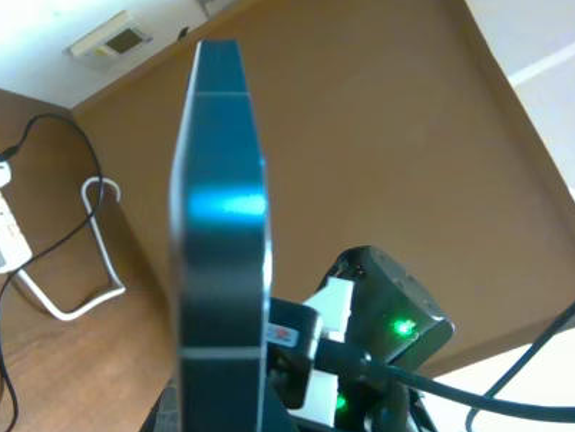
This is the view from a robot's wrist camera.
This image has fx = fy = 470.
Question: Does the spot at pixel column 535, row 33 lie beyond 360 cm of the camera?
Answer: No

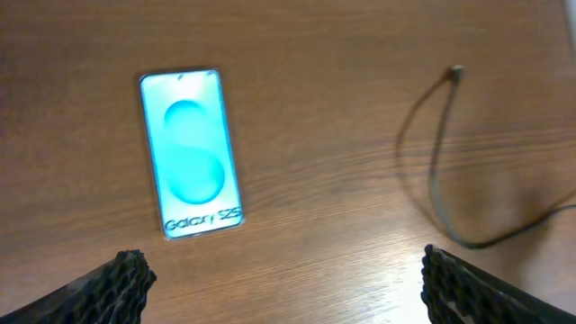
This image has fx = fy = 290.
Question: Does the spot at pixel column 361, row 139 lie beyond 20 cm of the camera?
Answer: Yes

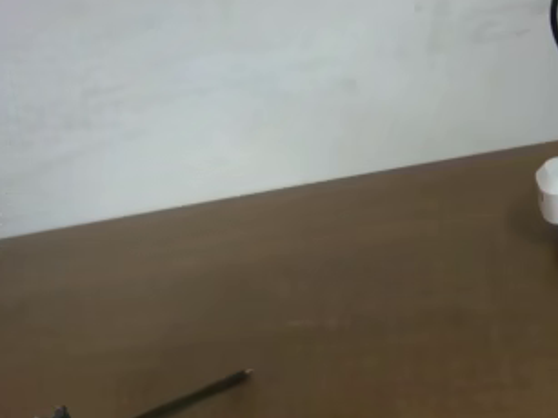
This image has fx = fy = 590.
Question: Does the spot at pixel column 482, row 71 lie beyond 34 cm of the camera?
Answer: Yes

